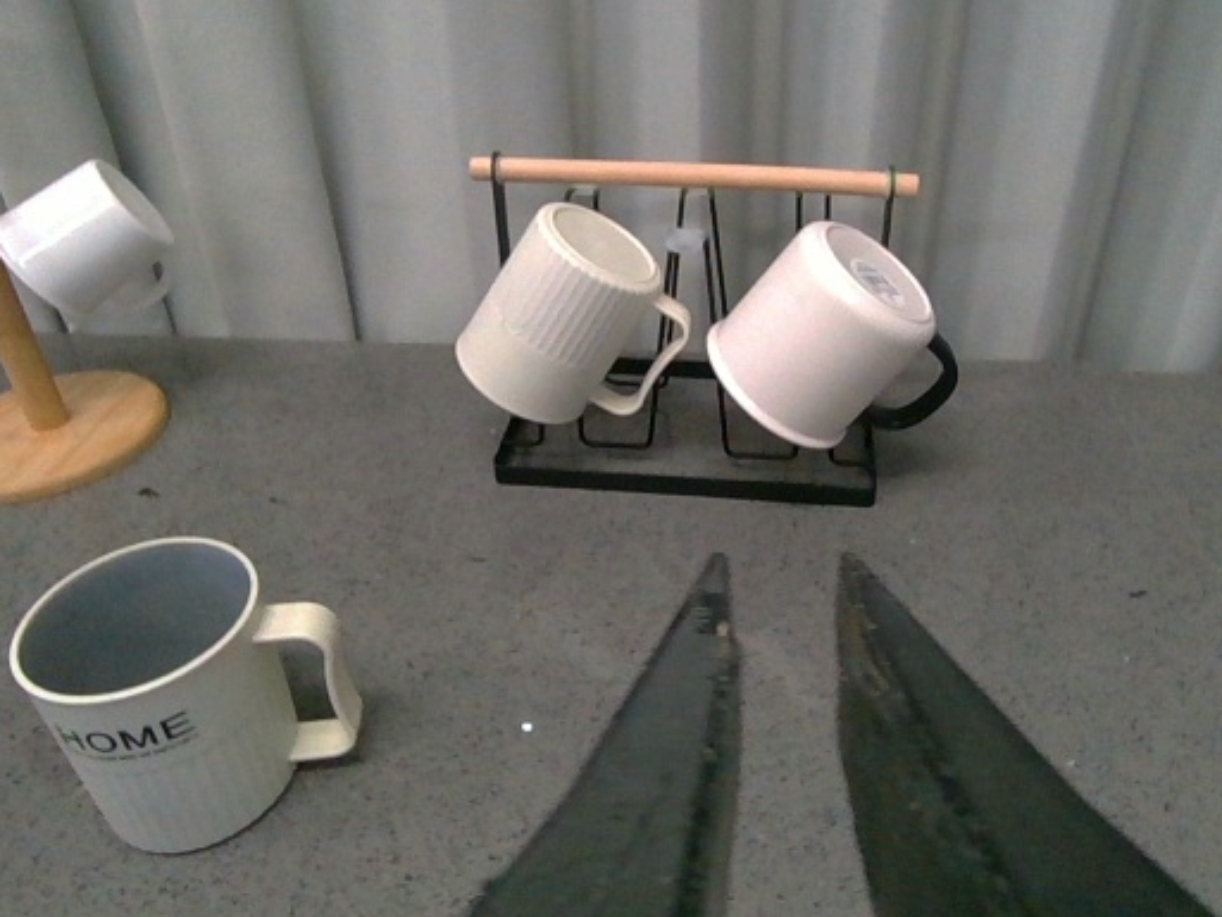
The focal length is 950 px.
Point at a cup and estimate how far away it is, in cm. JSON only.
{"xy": [139, 722], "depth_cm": 32.2}
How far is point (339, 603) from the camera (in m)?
0.486
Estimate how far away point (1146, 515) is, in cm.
54.6
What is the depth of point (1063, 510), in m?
0.550
